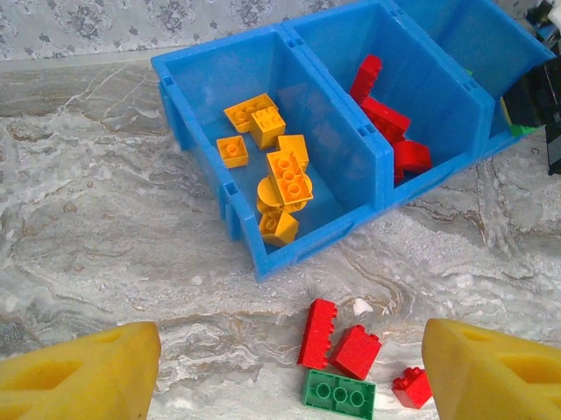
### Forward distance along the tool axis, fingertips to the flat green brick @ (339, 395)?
14.6 centimeters

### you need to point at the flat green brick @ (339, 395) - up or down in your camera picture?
down

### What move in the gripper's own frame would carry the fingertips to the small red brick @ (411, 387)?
right by 11.4 centimeters, down by 21.2 centimeters, forward by 14.7 centimeters

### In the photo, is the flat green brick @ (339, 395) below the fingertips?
yes

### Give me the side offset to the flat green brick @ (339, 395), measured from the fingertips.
right by 4.8 centimeters

